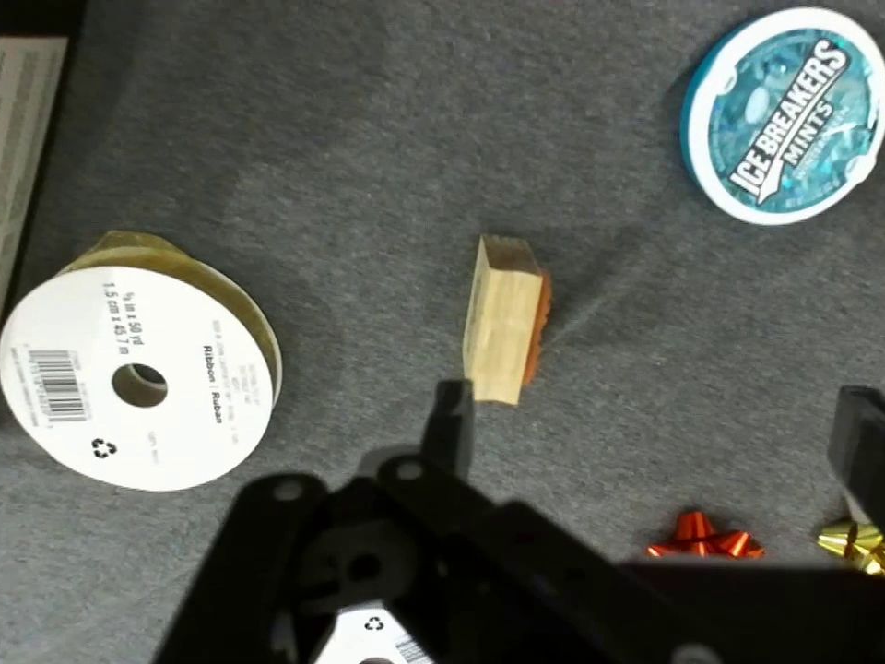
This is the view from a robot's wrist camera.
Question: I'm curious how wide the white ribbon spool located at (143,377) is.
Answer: 4 inches, roughly.

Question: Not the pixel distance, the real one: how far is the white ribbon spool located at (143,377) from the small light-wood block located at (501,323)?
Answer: Roughly 6 inches in a straight line.

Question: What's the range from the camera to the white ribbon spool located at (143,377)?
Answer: About 11 inches.

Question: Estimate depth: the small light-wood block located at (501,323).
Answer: 9 inches from the camera.

